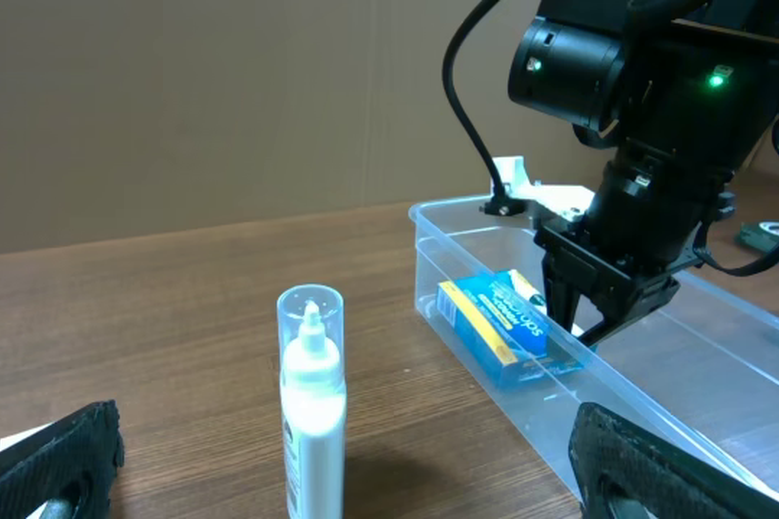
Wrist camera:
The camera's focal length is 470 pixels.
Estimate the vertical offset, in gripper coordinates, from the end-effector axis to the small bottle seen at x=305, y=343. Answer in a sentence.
Go 0.042 m down.
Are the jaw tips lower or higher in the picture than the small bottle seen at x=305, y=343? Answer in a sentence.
The jaw tips are lower in the picture.
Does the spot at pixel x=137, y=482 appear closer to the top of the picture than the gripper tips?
No.
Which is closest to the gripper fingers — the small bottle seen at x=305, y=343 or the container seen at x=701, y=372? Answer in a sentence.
It would be the small bottle.
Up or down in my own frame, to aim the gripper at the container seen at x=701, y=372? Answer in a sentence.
It's down.
